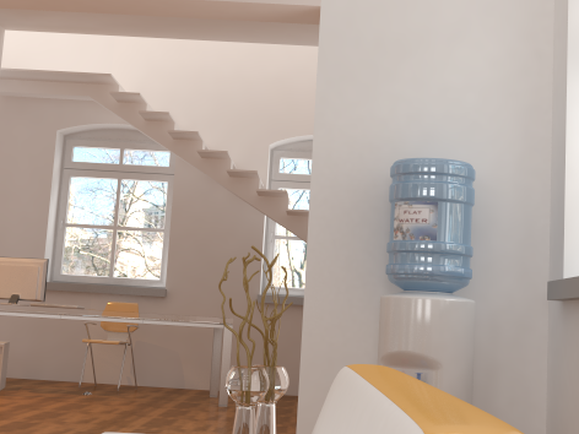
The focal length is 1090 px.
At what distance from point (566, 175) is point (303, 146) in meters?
7.28

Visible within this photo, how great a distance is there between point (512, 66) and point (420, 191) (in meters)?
0.92

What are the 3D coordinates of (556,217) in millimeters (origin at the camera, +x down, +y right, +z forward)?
(1, 1206, 4924)

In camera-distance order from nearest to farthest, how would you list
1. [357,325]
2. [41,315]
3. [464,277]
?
[464,277], [357,325], [41,315]

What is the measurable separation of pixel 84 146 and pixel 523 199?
25.3ft

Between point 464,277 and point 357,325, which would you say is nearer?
point 464,277

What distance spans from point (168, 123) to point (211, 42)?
1.27 metres

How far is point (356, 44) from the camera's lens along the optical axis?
517cm

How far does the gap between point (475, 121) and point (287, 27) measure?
497 centimetres

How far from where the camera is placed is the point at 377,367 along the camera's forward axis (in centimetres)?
284

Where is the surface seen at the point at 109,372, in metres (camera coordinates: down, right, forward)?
(1.60, -1.86, 11.43)

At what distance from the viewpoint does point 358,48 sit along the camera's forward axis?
5.16 m

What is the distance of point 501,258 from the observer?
505 centimetres

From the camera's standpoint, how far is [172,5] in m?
7.91

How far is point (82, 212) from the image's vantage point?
13717mm

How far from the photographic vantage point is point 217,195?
11.6 metres

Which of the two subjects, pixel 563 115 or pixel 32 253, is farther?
pixel 32 253

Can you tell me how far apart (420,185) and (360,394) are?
255 cm

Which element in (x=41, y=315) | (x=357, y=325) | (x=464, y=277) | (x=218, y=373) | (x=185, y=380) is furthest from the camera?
(x=185, y=380)

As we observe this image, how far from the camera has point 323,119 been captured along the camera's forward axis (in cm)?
514

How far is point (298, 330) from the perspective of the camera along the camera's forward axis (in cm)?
1142

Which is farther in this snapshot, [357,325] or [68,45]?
[68,45]

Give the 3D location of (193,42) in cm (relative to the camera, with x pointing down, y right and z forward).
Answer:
(-190, -105, 1174)
